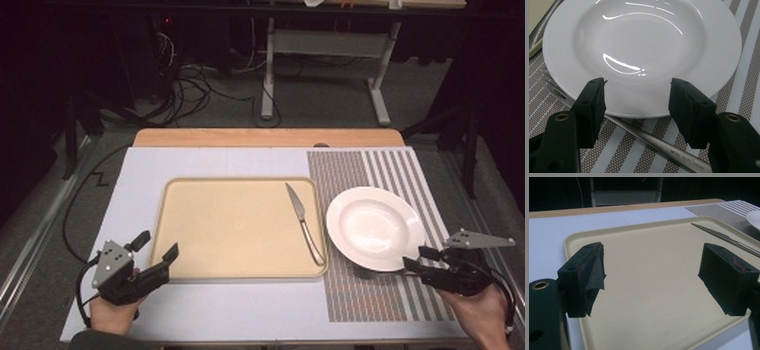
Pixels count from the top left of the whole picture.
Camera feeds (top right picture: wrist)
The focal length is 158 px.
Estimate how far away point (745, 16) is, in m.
0.220
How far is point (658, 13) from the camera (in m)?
0.216
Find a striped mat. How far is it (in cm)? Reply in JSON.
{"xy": [753, 89], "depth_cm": 17.0}
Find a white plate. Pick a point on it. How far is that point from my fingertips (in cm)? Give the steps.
Where the fingertips would meet: at (636, 95), depth ≈ 11.2 cm
White plate: at (641, 46), depth ≈ 19.9 cm
Forward = object depth - fingertip depth = 19.9 - 11.2 = 8.7 cm
Right of the fingertips ≈ 1.3 cm
Down from the fingertips ≈ -5.7 cm
Total distance = √(forward² + right² + down²) = √(8.7² + 1.3² + (-5.7)²) = 10.5 cm
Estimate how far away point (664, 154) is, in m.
0.143
